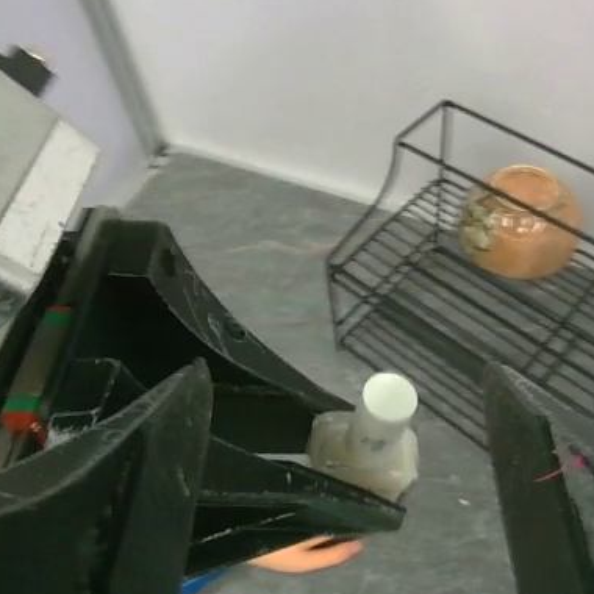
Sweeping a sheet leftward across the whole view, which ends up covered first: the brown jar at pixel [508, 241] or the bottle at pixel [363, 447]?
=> The brown jar.
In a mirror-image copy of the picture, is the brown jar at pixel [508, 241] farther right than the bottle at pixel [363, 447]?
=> No.
